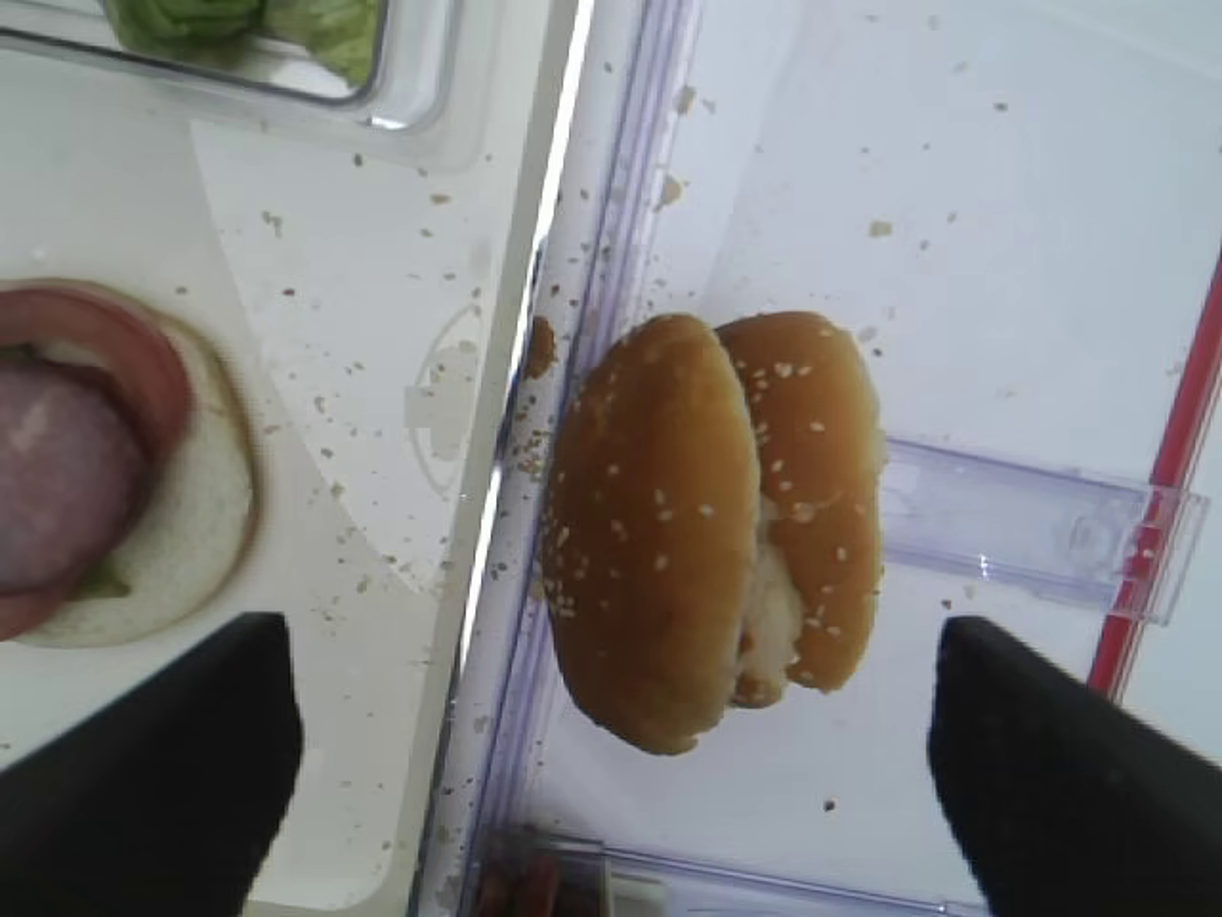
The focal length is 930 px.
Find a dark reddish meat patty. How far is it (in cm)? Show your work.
Position in the image: (73, 467)
Endpoints: (74, 373), (74, 575)
Apparent span = 575 − 373 = 202 px
Actual span ≈ 4.7 cm
Depth = focal length × actual span ÷ apparent span = 930 × 4.7 ÷ 202 = 21.6 cm
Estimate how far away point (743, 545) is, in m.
0.160
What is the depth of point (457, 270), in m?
0.244
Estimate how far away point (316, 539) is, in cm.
25.4
